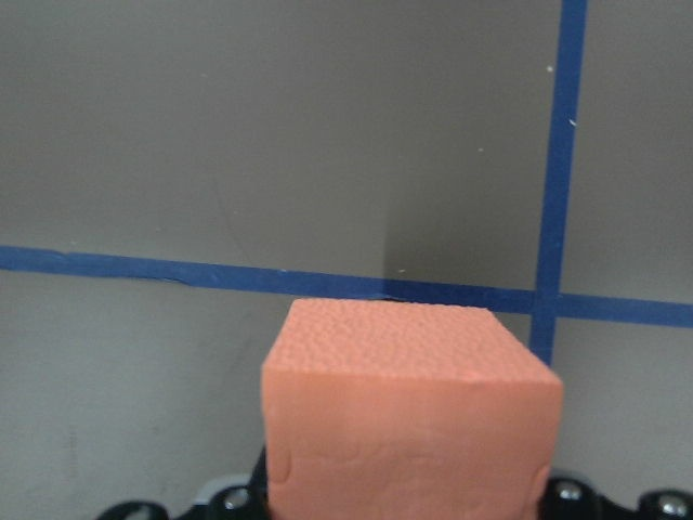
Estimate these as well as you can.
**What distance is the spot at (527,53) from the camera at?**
19.1 cm

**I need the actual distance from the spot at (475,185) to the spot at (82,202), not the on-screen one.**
15.6 cm

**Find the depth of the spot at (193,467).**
21.2 cm

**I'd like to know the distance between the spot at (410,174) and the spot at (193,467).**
15.1 cm

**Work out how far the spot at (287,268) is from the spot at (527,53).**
12.4 cm

